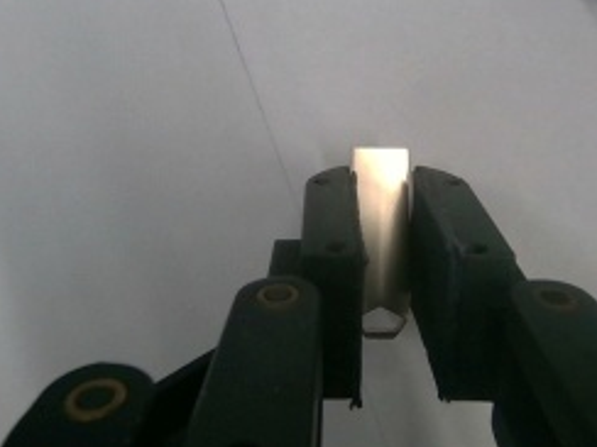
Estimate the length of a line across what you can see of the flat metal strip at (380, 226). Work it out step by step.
Actual size ≈ 3.3 cm
Opposite edges: (380, 147), (380, 335)
Size in pixels = 335 - 147 = 188 px
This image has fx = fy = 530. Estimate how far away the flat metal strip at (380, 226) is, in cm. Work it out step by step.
Depth = focal length × actual size / size in pixels = 530 × 3.3 / 188 = 9.3 cm
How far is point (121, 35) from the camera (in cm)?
13.5
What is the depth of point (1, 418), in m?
0.123
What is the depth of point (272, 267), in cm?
8.6
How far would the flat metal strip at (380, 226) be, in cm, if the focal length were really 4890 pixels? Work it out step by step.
Depth = focal length × actual size / size in pixels = 4890 × 3.3 / 188 = 85.8 cm
